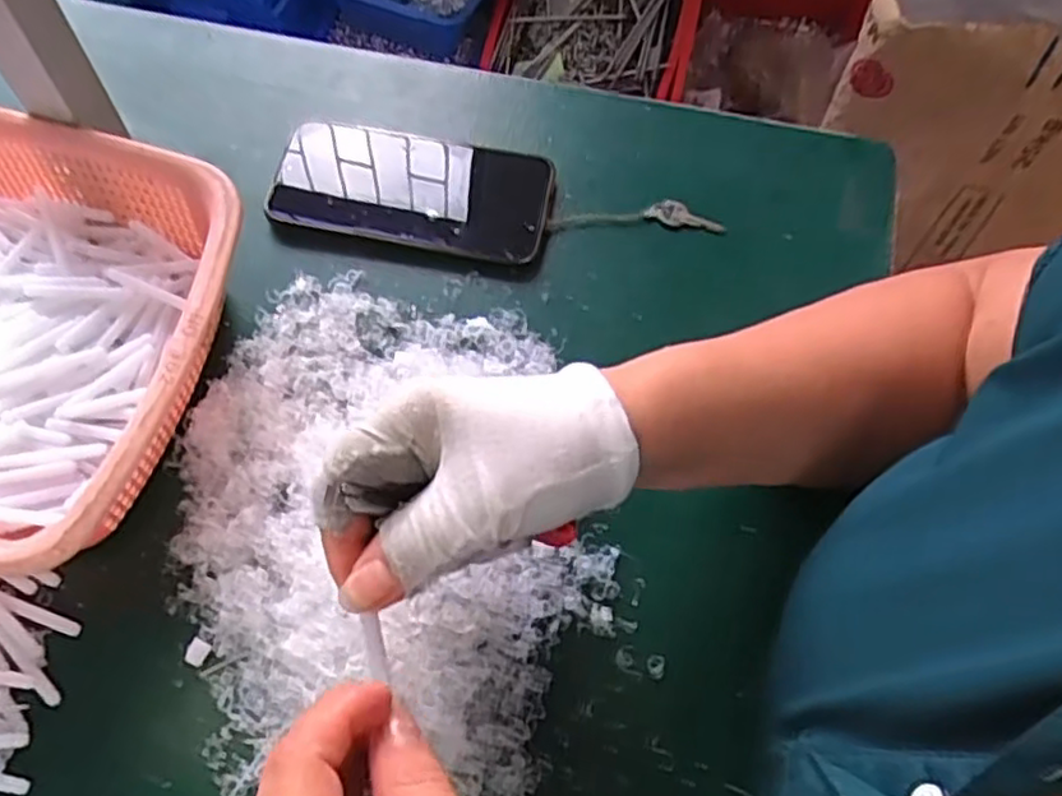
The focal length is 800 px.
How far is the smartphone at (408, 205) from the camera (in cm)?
47.1
